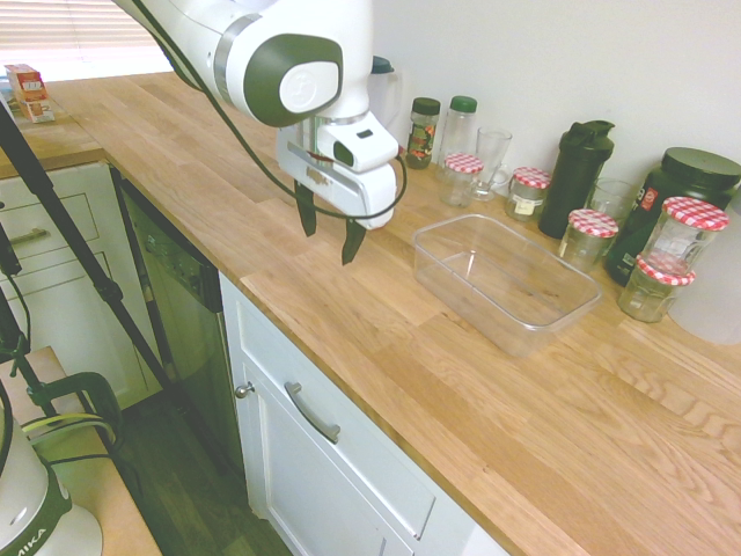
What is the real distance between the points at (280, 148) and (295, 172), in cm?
3.9
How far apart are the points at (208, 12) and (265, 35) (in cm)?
8.6
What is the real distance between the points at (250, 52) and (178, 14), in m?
0.095
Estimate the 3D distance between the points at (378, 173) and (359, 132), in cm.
5.0
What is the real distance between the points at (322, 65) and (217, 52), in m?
0.099
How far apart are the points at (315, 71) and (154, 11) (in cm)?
15.3
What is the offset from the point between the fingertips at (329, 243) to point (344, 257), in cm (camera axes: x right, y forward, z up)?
2.5, -3.3, -2.2
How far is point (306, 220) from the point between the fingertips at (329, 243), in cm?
4.9
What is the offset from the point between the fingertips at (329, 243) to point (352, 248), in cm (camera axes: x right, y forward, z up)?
3.7, -4.5, -1.0
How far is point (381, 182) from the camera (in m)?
0.536
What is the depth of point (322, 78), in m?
0.436
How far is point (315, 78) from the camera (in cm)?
43.1
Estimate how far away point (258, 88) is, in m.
0.410
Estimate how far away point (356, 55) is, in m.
0.473
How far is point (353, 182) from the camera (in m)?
0.555
